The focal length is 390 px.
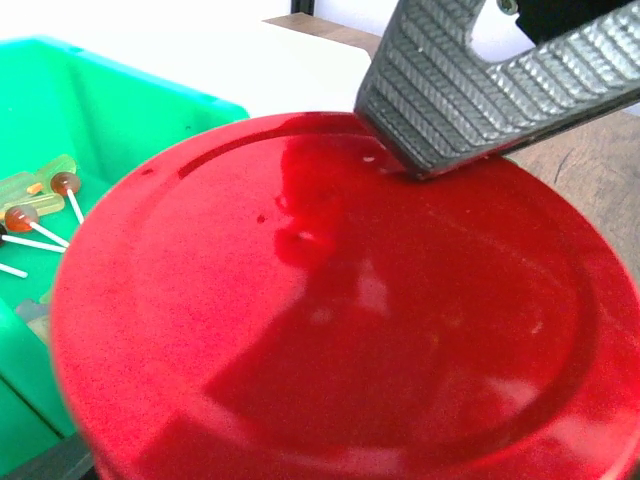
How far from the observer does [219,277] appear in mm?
37

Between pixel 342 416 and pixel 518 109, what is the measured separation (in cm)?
4.4

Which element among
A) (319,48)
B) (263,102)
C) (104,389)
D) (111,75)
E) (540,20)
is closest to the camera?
(104,389)

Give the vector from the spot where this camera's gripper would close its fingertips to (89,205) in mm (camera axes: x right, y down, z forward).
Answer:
(-136, -57, 129)

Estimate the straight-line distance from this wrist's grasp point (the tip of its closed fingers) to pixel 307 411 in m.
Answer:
0.069

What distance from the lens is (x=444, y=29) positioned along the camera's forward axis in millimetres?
49

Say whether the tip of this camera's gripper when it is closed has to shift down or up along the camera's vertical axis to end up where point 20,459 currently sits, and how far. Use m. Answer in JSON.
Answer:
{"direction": "down", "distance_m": 0.019}

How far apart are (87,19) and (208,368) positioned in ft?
1.712

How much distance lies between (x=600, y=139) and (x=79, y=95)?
1.450 feet

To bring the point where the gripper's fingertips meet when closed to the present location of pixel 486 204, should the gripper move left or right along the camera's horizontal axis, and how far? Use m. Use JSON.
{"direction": "right", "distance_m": 0.019}

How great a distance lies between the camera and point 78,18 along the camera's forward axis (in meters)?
0.409

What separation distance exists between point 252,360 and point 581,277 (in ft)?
0.112

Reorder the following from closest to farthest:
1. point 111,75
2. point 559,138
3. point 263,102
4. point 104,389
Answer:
point 104,389, point 111,75, point 263,102, point 559,138

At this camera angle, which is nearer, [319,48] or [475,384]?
[475,384]

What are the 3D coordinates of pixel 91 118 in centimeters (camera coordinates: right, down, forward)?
(-12.9, -6.9, 21.5)

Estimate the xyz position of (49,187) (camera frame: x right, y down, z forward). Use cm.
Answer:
(-15.8, -3.2, 22.3)

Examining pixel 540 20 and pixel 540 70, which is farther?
pixel 540 20

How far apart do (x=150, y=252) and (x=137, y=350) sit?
1.1cm

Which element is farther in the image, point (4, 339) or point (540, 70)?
point (4, 339)

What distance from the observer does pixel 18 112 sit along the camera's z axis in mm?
208

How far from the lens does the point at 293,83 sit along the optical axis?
0.278m

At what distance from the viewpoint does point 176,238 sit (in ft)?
0.132

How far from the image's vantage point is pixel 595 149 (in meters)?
0.366

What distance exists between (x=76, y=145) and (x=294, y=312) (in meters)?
0.259

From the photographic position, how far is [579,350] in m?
0.034

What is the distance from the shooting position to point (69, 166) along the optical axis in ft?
0.777

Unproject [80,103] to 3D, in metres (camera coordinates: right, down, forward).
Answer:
(-0.134, -0.077, 0.213)
